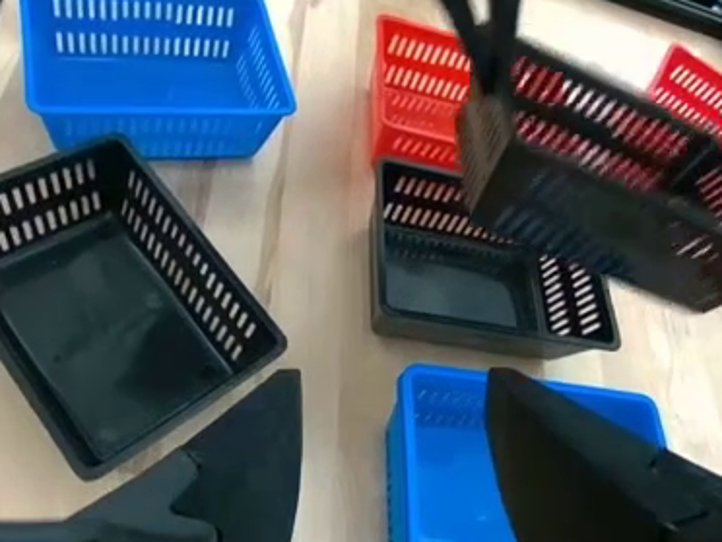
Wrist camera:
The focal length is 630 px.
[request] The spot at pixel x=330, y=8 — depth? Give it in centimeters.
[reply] 54.0 centimeters.
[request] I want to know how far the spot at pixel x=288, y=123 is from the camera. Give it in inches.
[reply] 18.0 inches.
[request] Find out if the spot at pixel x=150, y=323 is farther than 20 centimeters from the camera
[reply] Yes.
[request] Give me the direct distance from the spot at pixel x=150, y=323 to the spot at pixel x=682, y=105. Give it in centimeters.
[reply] 52.4 centimeters.
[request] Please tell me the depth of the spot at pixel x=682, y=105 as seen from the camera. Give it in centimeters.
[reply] 60.4 centimeters.
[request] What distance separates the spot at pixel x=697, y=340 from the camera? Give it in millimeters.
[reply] 478 millimeters.
